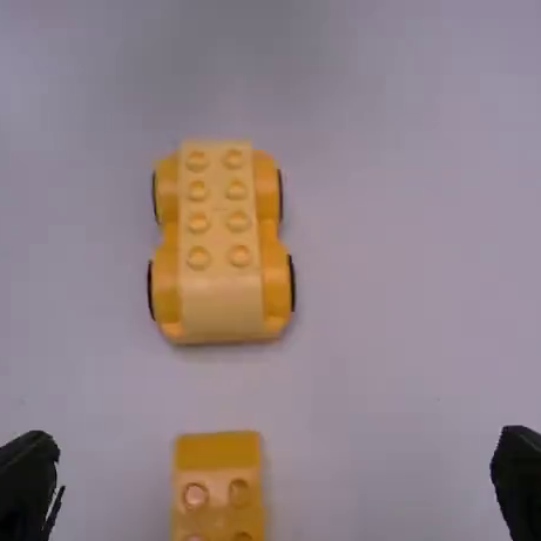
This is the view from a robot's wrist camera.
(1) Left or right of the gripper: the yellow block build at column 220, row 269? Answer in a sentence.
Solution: The lateral correction needed for the yellow block build at column 220, row 269 is to the left.
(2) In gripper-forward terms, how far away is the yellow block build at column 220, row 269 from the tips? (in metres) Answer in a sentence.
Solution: Along the gripper's pointing direction, the yellow block build at column 220, row 269 lies ahead of the fingertips by 0.095 metres.
